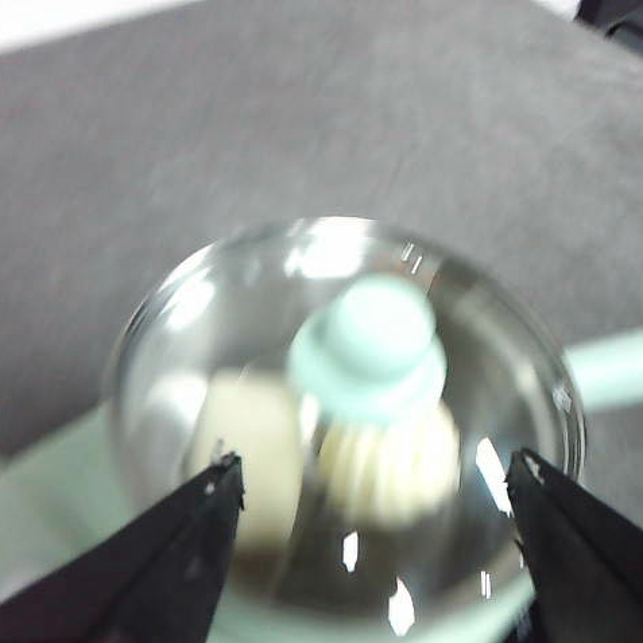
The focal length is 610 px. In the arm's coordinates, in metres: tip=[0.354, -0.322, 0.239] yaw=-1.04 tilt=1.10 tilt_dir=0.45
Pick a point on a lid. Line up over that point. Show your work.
Lid: pixel (375, 380)
Where the gripper would land: (342, 601)
Gap right in the image ≈ 0.003 m
Gap up in the image ≈ 0.047 m
Image right, in the arm's axes = (cos(yaw), sin(yaw)) = (cos(-1.04), sin(-1.04)) = (0.506, -0.862)
Image up, in the arm's axes = (-sin(yaw), cos(yaw)) = (0.862, 0.506)
Move = gap right × image right + gap up × image up = 0.003 × (0.506, -0.862) + 0.047 × (0.862, 0.506) = (0.042, 0.021) m
New position = tip + move = (0.354, -0.322) + (0.042, 0.021) = (0.396, -0.301) m
Length of the move = √(0.042² + 0.021²) = 0.047 m
Already lined up (within 0.02 m)? 0.047 ≥ 0.02, so no
